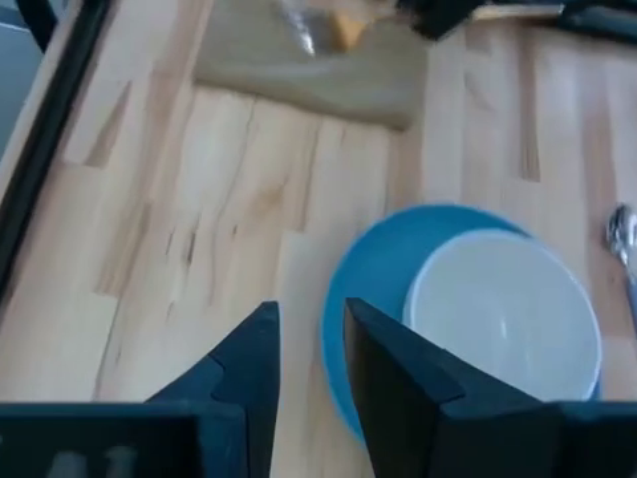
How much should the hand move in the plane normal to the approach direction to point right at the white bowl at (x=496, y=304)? You'd move 18.4 cm to the right and 11.8 cm down.
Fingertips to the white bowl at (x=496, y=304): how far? About 31.7 cm straight-line.
